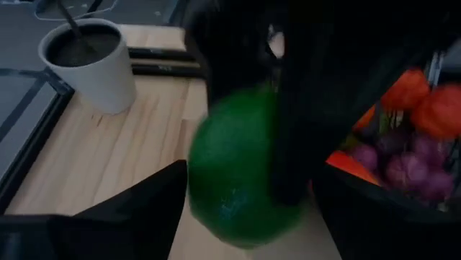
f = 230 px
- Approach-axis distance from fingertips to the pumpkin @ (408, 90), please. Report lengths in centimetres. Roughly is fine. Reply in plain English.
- In the gripper's forward direction, the gap from the tips to the pumpkin @ (408, 90) measures 28 centimetres.
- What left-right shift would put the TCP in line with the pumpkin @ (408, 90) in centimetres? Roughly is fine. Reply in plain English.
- For the fingers to line up with the pumpkin @ (408, 90), the hand should shift 28 centimetres right.
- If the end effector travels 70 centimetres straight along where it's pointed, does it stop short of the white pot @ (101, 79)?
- No.
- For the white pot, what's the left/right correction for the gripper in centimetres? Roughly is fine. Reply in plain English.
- Taken left-right from the claw, the white pot is located 23 centimetres left.
